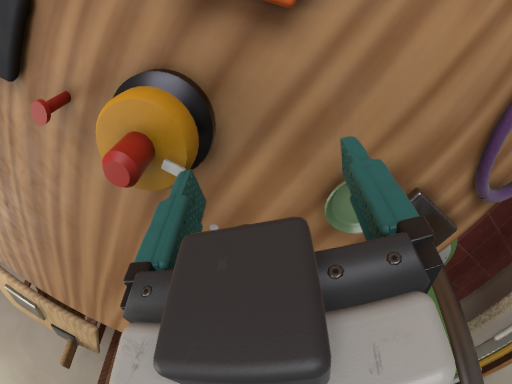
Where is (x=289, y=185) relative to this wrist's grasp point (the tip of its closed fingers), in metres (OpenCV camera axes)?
(0.021, 0.007, 0.058)

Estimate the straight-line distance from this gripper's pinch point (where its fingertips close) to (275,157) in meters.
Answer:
0.045

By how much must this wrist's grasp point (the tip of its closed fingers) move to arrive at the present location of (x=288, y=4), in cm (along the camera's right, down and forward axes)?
(1.1, -9.4, -4.2)

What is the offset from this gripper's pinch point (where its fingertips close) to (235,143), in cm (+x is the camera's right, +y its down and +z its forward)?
(-2.4, -2.5, 3.7)

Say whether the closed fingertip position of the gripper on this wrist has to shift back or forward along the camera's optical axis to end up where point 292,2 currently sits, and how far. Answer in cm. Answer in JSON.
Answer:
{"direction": "back", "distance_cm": 4.4}

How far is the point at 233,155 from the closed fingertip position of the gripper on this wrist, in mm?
53

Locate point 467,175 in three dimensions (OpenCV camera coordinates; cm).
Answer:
(21.5, -1.7, 19.1)

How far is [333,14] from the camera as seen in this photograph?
12.9 cm

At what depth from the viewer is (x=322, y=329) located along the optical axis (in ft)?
0.115

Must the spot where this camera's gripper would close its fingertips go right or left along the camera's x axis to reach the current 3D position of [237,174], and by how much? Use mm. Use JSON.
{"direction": "left", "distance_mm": 24}

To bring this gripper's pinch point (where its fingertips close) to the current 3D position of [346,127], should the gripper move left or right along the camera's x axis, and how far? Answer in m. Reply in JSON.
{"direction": "right", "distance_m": 0.061}

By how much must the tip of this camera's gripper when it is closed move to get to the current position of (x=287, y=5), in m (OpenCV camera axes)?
(0.010, -0.094, -0.042)

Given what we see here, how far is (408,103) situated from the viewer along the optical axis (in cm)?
16.0

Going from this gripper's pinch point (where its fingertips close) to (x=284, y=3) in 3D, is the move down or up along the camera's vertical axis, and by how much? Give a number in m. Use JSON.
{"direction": "up", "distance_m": 0.095}

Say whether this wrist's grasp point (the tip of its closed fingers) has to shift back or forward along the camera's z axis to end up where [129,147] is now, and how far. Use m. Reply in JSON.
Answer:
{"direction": "back", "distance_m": 0.027}

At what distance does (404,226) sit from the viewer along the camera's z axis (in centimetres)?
7.9

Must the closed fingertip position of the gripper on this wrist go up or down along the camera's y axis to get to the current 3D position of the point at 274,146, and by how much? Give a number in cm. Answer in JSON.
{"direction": "up", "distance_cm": 2.3}
